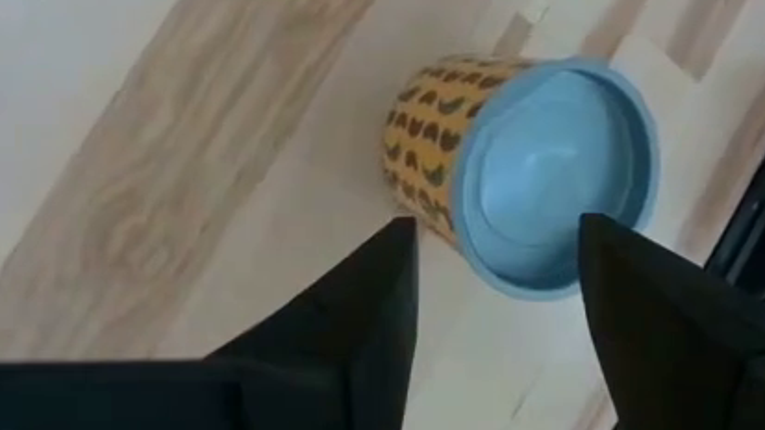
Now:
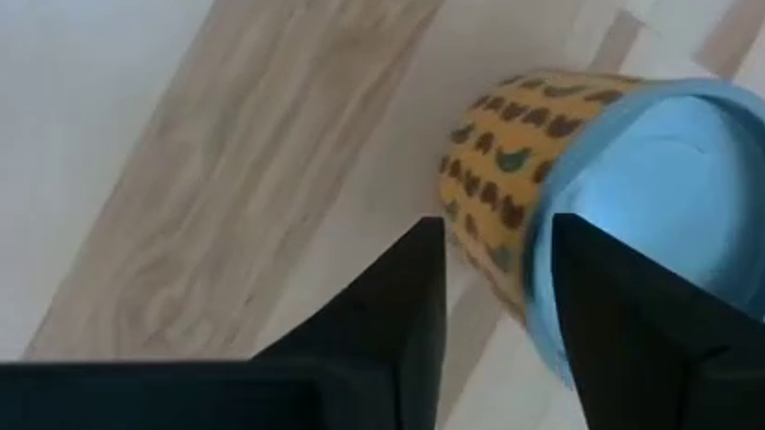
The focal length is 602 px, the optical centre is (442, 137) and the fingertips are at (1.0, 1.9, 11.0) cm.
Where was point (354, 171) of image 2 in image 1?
[302, 124]
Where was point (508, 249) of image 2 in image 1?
[442, 172]
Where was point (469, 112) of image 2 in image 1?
[412, 79]
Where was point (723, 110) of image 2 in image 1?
[597, 83]
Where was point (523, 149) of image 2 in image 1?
[456, 102]
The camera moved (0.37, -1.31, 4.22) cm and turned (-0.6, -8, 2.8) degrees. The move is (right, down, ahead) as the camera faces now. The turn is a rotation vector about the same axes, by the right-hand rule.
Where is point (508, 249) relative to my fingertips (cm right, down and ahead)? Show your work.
Match in image 1: (442, 172)
Lens distortion: small
Without the rotation = (442, 172) rotated by (0.6, 8, -2.8) degrees = (528, 164)
Parallax in y = 164 - 249 = -85 px
Pixels from centre = 164 - 137 = 27 px
Depth = (focal length * move down - pixels from centre * move ahead) / parallax = (602 * (-1.31) - 27 * 4.22) / (-85) = (-788.62 - 113.94) / (-85) = -902.56 / (-85) = 10.6 cm
Right of the camera = (x - centre x) * depth / focal length = (508 - 442) * 10.6 / 602 = 1.2 cm
Down from the camera = (y - centre y) * depth / focal length = (249 - 137) * 10.6 / 602 = 2.0 cm
From the fingertips = (right, down, depth) - fingertips = (1.2, 2.0, 10.6) - (1.0, 1.9, 11.0) = (0.2, 0.1, -0.4) cm
Would closing now pinch that exact spot? yes
